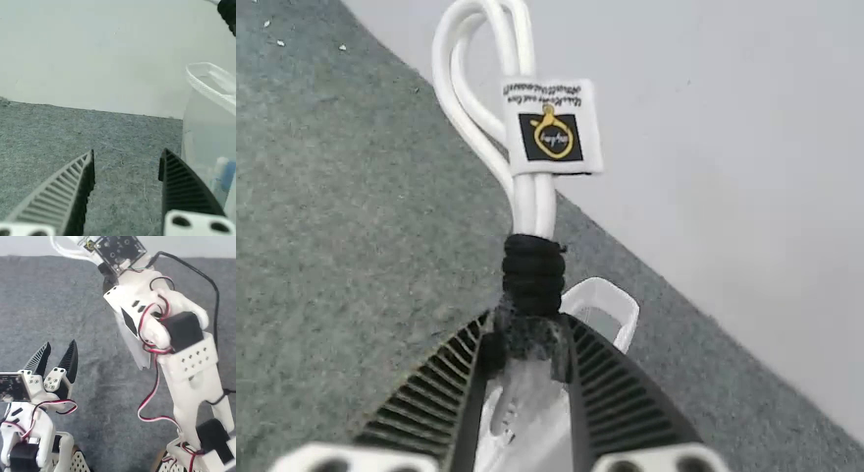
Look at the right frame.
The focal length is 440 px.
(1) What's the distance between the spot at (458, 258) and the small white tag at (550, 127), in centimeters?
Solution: 34.6 cm
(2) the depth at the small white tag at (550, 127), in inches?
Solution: 4.9 in
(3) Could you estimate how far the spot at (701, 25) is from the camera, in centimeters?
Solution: 37.2 cm
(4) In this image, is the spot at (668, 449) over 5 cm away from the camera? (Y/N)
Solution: Y
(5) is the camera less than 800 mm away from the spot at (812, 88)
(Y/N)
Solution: Y
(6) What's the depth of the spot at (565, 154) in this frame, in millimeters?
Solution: 125 mm
